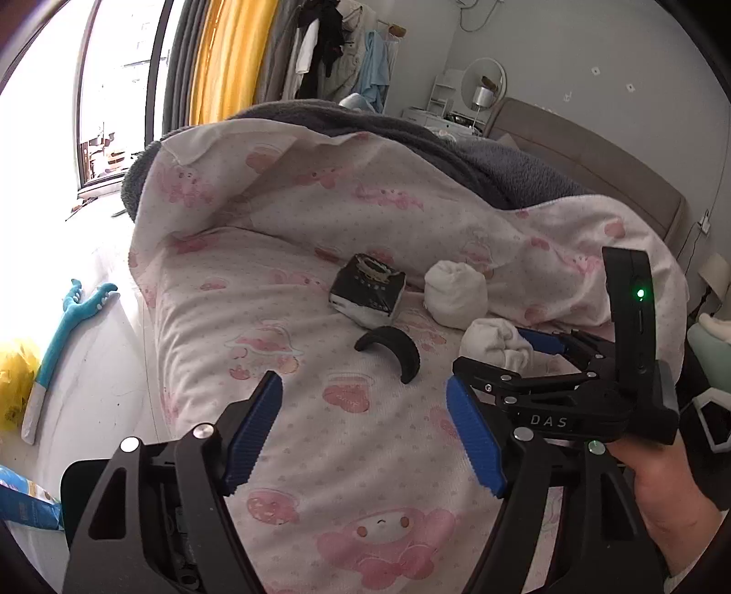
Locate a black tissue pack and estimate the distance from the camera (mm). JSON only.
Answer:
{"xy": [368, 290], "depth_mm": 238}

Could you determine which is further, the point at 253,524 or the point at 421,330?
the point at 421,330

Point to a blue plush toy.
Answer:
(68, 329)

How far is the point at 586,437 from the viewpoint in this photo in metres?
0.101

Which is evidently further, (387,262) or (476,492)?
(387,262)

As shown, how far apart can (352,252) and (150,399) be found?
24.50 inches

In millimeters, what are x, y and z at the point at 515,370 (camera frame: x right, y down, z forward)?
(117, 52, 189)

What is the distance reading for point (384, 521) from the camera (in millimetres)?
115

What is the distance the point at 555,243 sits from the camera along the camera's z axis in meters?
0.321

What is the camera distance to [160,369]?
0.687 ft

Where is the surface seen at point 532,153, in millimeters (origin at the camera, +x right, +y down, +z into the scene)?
(1152, -1015, 1460)

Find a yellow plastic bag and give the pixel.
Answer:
(13, 384)

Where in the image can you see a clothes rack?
(338, 50)

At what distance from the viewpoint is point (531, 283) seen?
30.4 cm

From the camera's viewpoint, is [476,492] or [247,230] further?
[247,230]

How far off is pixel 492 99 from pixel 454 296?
227.5 cm

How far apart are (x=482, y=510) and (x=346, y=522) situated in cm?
8.0

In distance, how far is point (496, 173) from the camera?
14.18 inches

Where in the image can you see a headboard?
(594, 155)

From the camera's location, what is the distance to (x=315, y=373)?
7.17 inches

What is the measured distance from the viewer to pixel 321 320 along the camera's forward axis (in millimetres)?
221

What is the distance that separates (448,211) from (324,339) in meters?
0.198

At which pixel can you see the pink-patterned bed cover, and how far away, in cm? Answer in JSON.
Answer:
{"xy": [329, 457], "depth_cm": 13.9}
